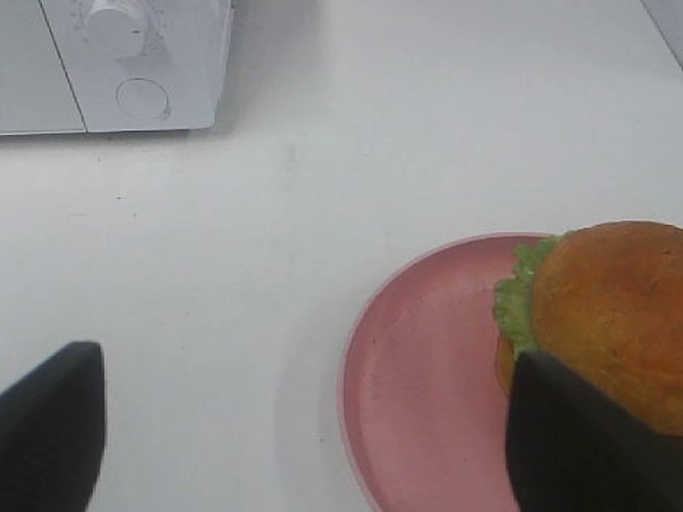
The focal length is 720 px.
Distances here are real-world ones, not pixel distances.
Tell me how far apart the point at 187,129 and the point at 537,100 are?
0.264 meters

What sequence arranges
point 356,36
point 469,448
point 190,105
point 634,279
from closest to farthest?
point 634,279
point 469,448
point 190,105
point 356,36

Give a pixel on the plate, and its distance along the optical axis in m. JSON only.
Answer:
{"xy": [414, 379], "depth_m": 0.402}

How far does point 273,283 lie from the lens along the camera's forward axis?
1.460 ft

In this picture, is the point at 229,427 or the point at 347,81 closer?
the point at 229,427

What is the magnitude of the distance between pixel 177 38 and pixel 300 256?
160mm

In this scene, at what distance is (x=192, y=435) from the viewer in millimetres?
385

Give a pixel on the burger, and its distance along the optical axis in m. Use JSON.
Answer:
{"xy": [654, 306], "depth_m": 0.288}

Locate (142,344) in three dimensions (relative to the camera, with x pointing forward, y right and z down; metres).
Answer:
(0.420, -0.115, 0.051)

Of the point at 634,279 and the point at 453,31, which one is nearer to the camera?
the point at 634,279

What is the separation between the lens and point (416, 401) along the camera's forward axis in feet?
1.291

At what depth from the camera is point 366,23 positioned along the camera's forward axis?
24.18 inches

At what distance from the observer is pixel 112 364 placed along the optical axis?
413 millimetres

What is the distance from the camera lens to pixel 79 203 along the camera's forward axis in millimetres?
491

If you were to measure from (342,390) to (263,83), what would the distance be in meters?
0.286

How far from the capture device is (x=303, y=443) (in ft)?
1.251

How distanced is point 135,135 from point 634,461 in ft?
1.630

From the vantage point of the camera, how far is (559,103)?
0.545m

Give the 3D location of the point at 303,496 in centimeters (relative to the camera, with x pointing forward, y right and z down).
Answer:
(36.4, -1.9, 11.7)
